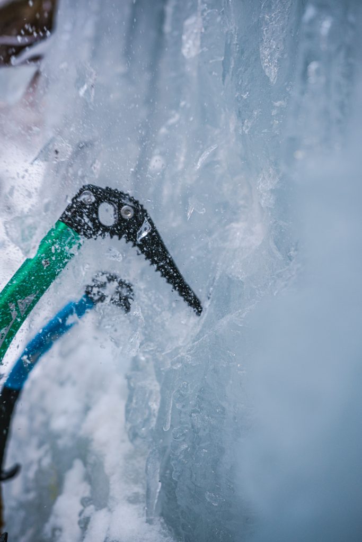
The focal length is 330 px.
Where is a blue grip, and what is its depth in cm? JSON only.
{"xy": [46, 341], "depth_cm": 46.9}
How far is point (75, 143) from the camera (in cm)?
40.8
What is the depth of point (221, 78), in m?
0.404
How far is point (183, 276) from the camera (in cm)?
45.0
